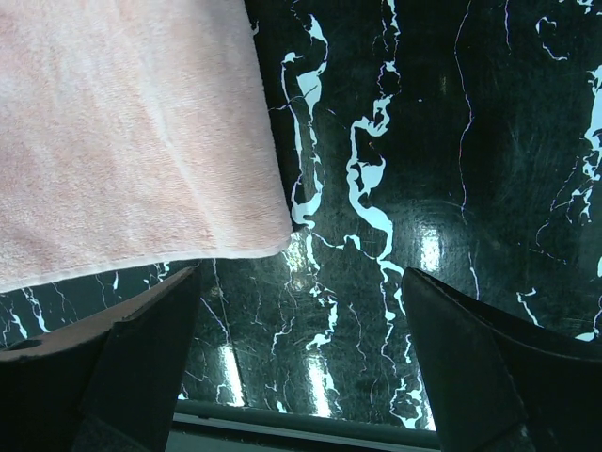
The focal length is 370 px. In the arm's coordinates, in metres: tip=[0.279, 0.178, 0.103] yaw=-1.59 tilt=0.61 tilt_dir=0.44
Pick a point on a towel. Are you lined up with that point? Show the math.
Towel: at (138, 154)
Where the gripper would land if lowered straight down: (345, 214)
Offset right in the image ≈ -0.120 m
Offset up in the image ≈ 0.038 m
Image right, in the arm's axes = (cos(yaw), sin(yaw)) = (cos(-1.59), sin(-1.59)) = (-0.019, -1.000)
Image up, in the arm's axes = (-sin(yaw), cos(yaw)) = (1.000, -0.019)
Move = offset right * image right + offset up * image up = -0.120 * (-0.019, -1.000) + 0.038 * (1.000, -0.019) = (0.040, 0.119) m
Goal = tip + move = (0.279, 0.178) + (0.040, 0.119) = (0.319, 0.297) m
Length of the move = sqrt(0.040^2 + 0.119^2) = 0.126 m
Lined up (within 0.02 m)? 0.126 >= 0.02, so no
